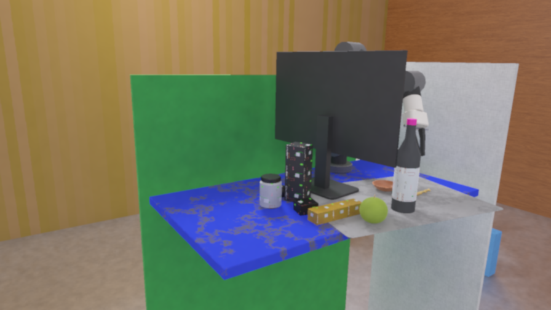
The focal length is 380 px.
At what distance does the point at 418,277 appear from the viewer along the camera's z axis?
1.918m

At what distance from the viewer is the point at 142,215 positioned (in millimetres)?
1436

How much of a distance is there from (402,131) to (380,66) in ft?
2.523

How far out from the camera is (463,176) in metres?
1.660

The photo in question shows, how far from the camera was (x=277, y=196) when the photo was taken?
48.81 inches

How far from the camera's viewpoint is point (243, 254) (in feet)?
3.126

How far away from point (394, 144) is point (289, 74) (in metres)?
0.532

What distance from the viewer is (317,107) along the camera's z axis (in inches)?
56.41

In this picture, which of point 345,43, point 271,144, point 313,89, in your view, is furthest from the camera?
point 271,144

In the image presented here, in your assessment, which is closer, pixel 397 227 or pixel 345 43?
pixel 397 227

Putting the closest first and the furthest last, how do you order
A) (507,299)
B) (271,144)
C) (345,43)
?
(345,43), (271,144), (507,299)

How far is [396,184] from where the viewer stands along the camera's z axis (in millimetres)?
1231

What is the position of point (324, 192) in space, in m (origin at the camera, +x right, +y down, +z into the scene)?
(0.177, 0.137, 1.385)

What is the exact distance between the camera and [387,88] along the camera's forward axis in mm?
1197

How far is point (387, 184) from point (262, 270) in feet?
2.435

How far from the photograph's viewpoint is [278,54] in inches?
61.01

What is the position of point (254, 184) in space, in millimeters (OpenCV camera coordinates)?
(-83, 115, 1501)

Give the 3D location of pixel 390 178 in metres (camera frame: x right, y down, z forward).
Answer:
(0.487, 0.097, 1.616)

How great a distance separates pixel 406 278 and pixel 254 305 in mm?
798

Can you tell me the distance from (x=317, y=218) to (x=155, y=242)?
2.320 ft

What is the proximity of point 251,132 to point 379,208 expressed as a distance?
704 millimetres

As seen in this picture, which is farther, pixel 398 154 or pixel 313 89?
pixel 313 89
